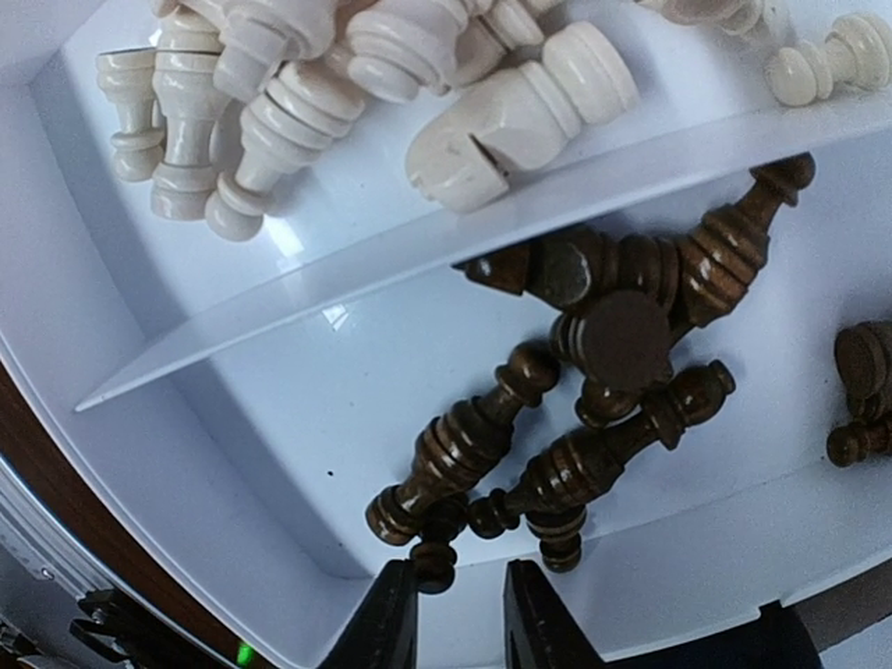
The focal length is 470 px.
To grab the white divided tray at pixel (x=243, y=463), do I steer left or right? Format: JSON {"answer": "left"}
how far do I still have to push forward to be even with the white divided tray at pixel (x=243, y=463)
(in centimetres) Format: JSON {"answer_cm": 3.3}
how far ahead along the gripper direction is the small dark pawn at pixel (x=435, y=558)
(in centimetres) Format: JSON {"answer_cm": 0.9}
